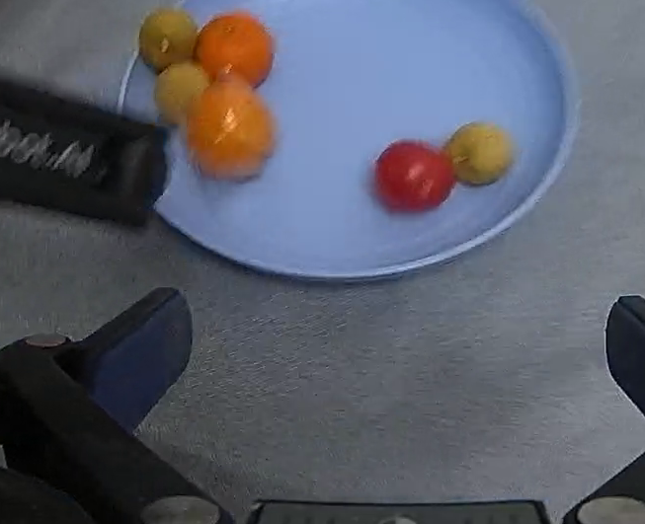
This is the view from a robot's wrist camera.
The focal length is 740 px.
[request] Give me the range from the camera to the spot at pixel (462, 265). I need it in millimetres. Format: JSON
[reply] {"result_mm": 286}
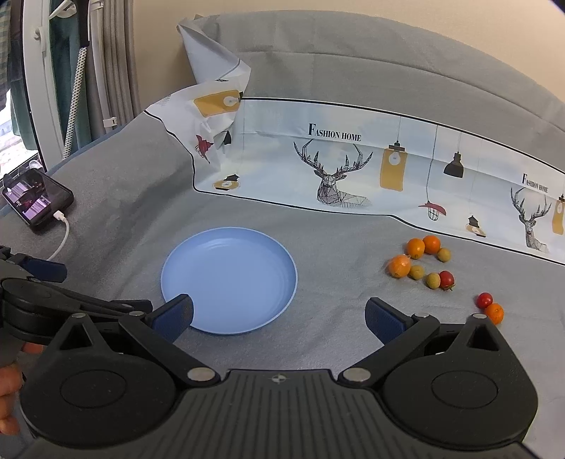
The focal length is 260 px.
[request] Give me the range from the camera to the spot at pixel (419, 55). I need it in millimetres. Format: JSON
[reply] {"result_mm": 448}
